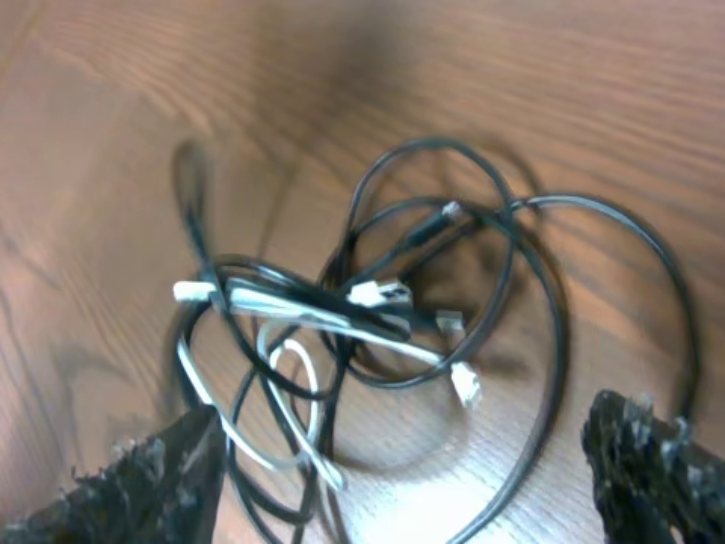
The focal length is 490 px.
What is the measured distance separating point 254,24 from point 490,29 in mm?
214

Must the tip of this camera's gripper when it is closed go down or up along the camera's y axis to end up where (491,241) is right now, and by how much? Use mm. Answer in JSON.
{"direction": "up", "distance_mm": 50}

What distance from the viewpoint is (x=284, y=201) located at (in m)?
0.323

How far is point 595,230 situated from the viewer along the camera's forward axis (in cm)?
21.3

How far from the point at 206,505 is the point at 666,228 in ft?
0.652

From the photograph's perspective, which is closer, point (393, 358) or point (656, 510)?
point (656, 510)

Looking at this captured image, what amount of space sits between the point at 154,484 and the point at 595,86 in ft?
0.809

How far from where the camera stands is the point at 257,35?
15.57 inches

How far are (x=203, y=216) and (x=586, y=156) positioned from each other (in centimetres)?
26.2

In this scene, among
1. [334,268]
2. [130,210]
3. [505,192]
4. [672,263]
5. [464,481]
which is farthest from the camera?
[130,210]

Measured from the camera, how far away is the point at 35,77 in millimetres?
617

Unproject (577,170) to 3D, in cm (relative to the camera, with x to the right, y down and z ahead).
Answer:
(10.2, -4.8, 22.5)

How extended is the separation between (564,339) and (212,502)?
0.162 m

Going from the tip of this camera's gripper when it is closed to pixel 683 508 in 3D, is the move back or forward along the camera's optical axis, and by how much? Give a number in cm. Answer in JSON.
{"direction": "back", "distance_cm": 3.2}

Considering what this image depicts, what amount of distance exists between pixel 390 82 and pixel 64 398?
1.115 ft

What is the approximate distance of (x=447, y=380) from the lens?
9.07 inches

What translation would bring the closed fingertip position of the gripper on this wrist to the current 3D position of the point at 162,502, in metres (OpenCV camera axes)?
(-0.036, 0.000, -0.019)

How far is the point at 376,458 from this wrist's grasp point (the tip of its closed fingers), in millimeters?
154

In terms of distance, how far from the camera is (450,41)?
28.8cm

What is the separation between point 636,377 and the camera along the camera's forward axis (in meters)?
0.189

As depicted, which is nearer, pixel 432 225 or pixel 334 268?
pixel 432 225

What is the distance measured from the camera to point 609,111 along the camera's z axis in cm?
22.5

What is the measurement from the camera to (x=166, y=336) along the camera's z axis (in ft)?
1.139

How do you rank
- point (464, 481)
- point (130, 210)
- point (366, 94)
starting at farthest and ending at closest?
1. point (130, 210)
2. point (366, 94)
3. point (464, 481)

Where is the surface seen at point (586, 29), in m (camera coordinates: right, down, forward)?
(0.116, -0.125, 0.243)

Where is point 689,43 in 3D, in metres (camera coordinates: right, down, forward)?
(0.150, -0.105, 0.213)

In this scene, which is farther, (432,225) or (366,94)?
(366,94)
